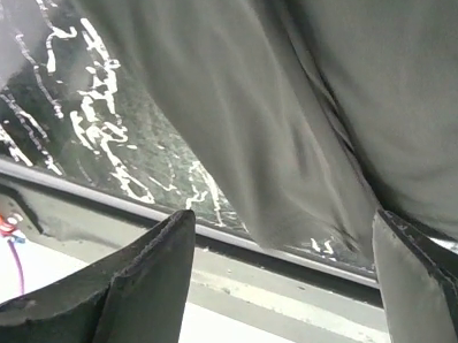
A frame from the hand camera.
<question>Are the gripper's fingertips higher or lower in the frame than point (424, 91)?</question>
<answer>In the frame, the gripper's fingertips appear lower than point (424, 91).</answer>
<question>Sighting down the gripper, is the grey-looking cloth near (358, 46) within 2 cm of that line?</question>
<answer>no</answer>
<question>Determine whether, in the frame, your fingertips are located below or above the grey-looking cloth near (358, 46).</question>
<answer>The fingertips appear below the grey-looking cloth near (358, 46) in the frame.</answer>
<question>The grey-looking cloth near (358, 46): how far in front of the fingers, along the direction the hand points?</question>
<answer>I'd say 0.075 m.</answer>
